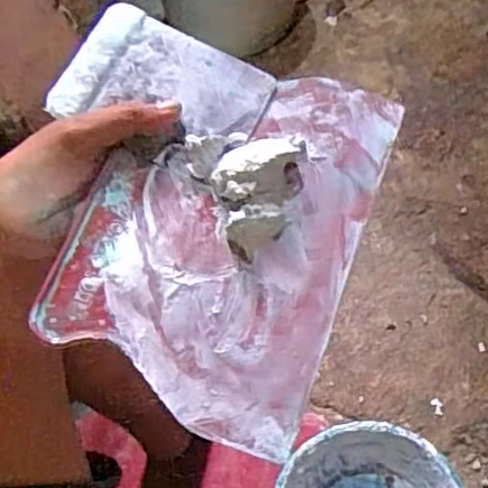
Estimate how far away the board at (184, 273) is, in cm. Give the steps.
Edge pixels: (324, 78), (204, 439)
Real span ≈ 20.1 cm
Apparent span = √((324 − 204)² + (439 − 78)²) = 380 px
Focal length ≈ 680 px
Depth = focal length × real span ÷ apparent span = 680 × 20.1 ÷ 380 = 36.0 cm
